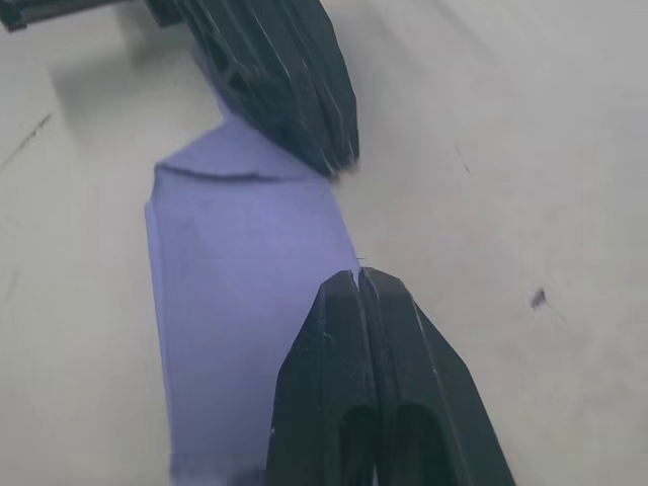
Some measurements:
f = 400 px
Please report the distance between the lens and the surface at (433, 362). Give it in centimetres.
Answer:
6.5 centimetres
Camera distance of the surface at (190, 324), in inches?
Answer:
3.5 inches
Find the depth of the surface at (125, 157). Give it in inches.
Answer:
4.3 inches
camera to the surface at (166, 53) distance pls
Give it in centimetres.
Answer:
12.3 centimetres
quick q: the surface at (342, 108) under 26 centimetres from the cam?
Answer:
yes
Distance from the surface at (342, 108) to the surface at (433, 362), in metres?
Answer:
0.077 metres
